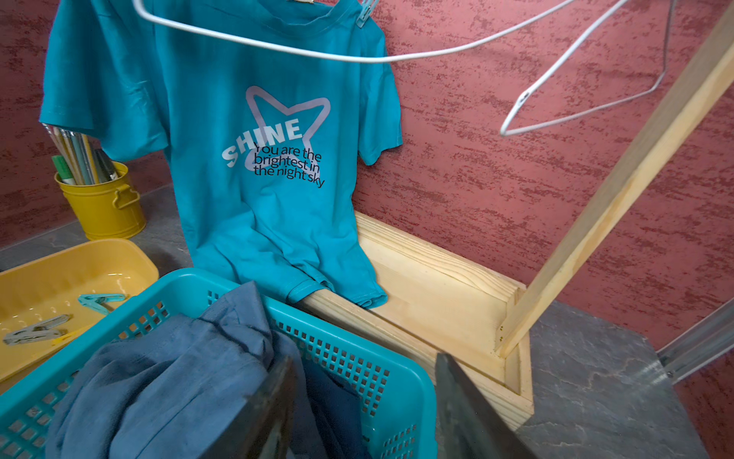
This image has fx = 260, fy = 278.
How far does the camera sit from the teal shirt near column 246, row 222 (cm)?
about 48.5 cm
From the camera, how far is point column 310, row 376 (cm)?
about 29.5 cm
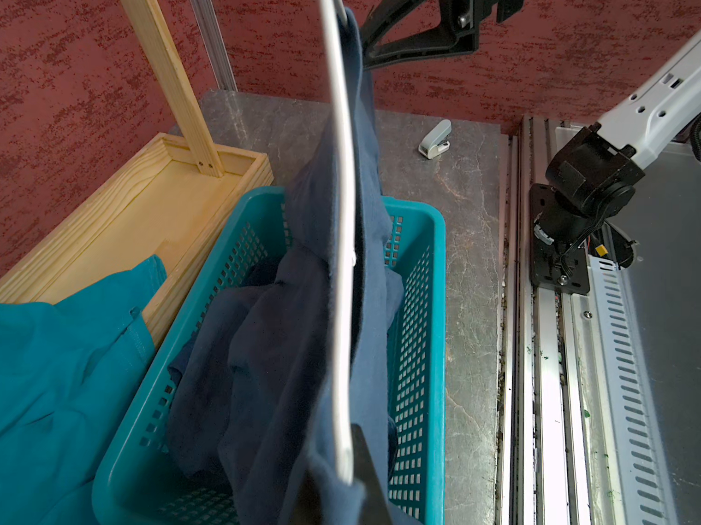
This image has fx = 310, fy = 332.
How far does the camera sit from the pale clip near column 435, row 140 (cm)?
about 59.4 cm
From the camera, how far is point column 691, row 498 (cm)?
about 31.0 cm
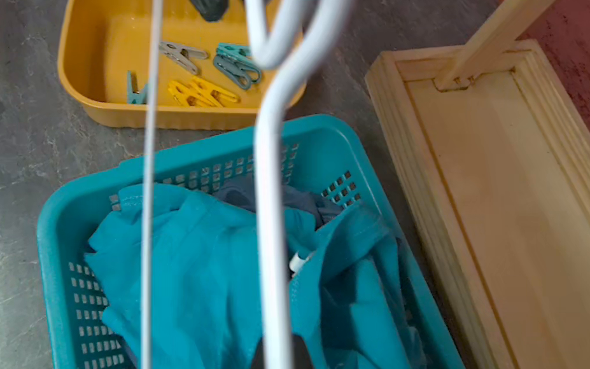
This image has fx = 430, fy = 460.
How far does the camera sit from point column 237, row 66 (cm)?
about 49.0 cm
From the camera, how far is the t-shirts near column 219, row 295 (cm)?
about 26.4 cm
